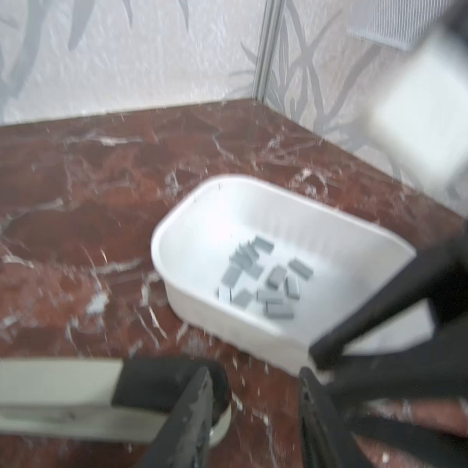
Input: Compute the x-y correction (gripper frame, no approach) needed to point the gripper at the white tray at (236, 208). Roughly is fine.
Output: Move 2 centimetres left and 4 centimetres down.
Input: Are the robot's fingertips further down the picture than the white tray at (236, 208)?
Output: Yes.
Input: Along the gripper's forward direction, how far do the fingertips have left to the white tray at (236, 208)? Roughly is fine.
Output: The white tray is 25 centimetres ahead.
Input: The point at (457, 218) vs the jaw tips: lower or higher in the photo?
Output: The point at (457, 218) is higher in the photo.
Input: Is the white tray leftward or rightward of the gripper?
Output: It's left for the white tray.
